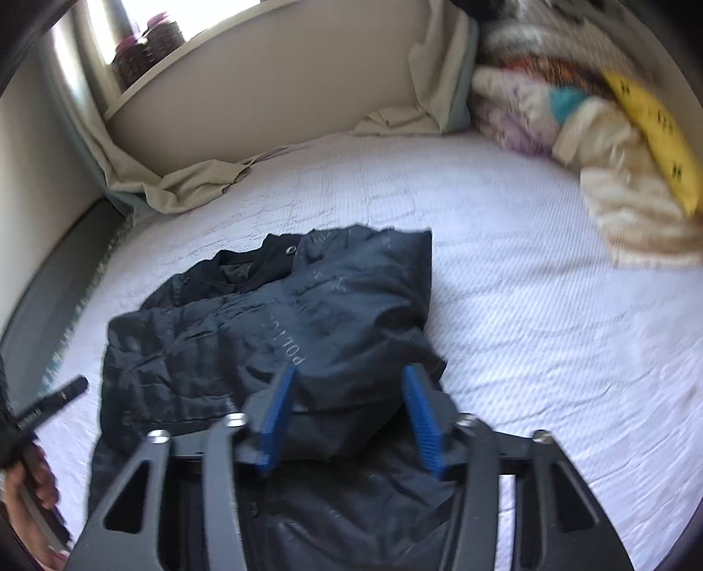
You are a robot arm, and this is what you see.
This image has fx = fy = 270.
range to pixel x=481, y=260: 29 centimetres
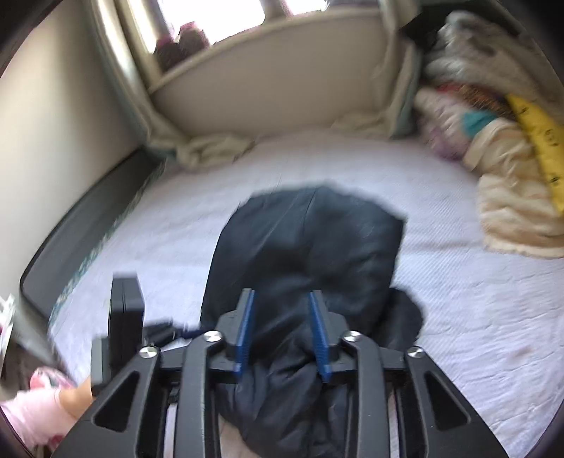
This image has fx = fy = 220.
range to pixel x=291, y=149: 79 centimetres
